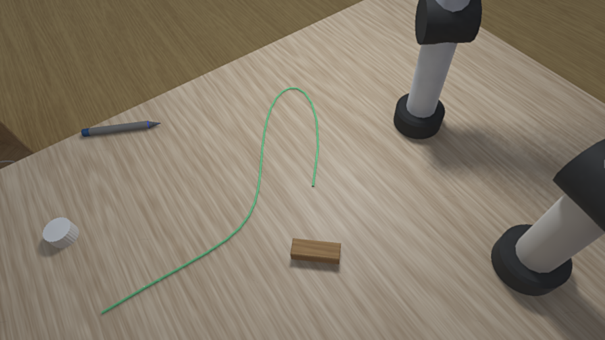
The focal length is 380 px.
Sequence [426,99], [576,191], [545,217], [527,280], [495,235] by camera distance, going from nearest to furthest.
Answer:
1. [576,191]
2. [545,217]
3. [527,280]
4. [495,235]
5. [426,99]

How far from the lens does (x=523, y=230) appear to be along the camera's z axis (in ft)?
1.45

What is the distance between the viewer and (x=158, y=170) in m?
0.56

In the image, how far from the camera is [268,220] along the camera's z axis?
50.4cm

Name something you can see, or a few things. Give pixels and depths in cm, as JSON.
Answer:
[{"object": "cap", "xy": [61, 233], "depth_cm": 48.6}, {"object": "block", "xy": [315, 251], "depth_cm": 45.8}, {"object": "marker", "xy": [118, 128], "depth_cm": 59.4}]

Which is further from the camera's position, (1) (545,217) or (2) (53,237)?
(2) (53,237)

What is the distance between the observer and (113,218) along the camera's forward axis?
0.52 m

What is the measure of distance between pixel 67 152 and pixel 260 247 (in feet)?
1.14

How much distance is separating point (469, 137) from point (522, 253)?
202 mm

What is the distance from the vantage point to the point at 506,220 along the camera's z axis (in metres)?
0.49

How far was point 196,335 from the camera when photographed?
0.43 metres

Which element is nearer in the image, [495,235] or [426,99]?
[495,235]

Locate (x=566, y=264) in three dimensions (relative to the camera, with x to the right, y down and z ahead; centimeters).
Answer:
(28.6, 10.3, 41.6)

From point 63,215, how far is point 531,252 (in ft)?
1.90

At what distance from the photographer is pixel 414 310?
0.43 meters

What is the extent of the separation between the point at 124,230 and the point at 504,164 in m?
0.52

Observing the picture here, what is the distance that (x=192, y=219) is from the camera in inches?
20.11

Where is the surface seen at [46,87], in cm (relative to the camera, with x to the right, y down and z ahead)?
(-128.0, -41.3, 192.0)
